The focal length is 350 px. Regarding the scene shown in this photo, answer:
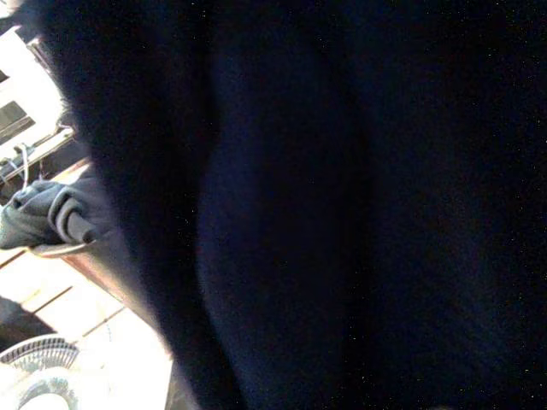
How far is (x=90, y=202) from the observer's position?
0.268m

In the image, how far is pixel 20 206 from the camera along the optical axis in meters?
0.292

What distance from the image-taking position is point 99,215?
269 millimetres

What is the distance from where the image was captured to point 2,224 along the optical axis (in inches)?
11.46

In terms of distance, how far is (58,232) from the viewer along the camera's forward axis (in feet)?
0.921
